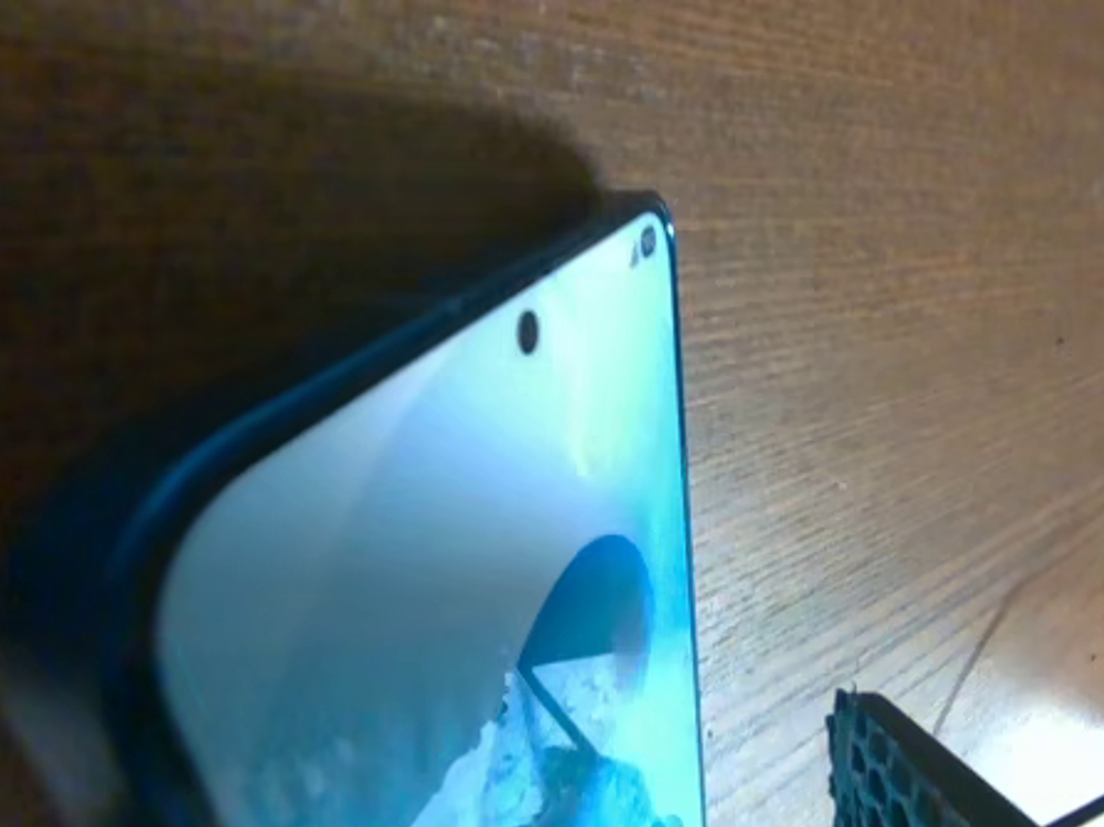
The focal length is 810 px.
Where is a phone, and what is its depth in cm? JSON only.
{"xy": [345, 602], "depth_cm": 6.5}
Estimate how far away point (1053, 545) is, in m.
0.262
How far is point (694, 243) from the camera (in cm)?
10.9
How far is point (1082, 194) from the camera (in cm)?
19.8
